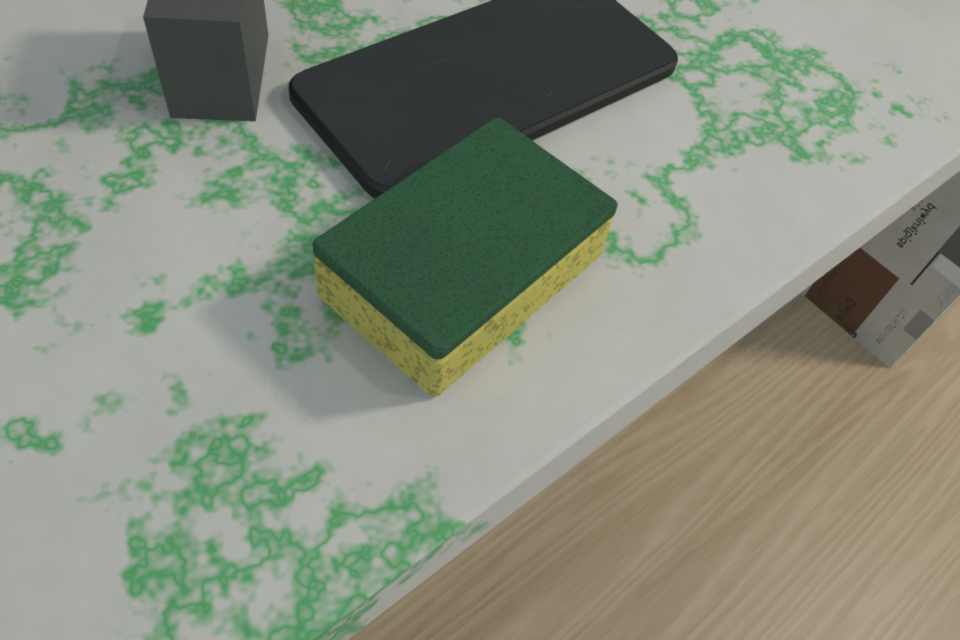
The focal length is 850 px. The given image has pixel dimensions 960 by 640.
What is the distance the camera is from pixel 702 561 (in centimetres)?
94.5

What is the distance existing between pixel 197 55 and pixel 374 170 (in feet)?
0.250

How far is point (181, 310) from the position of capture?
11.16 inches

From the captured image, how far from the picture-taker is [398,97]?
13.40 inches

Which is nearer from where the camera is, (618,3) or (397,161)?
(397,161)

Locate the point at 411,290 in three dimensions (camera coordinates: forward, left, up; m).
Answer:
(0.261, 0.021, 0.009)

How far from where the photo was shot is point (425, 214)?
278mm

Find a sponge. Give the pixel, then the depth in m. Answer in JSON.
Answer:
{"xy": [462, 252], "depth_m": 0.271}

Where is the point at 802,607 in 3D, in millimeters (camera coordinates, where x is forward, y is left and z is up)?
(926, -353, -315)

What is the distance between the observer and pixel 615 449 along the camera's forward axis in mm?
1014

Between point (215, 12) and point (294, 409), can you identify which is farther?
point (215, 12)

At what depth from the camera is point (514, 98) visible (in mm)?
347

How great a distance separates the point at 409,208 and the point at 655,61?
0.505 feet

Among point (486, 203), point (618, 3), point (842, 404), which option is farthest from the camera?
point (842, 404)

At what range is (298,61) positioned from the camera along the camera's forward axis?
359 millimetres

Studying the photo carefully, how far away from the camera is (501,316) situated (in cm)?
27.0

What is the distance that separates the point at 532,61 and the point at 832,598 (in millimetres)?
800

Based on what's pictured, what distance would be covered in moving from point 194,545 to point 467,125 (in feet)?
0.611
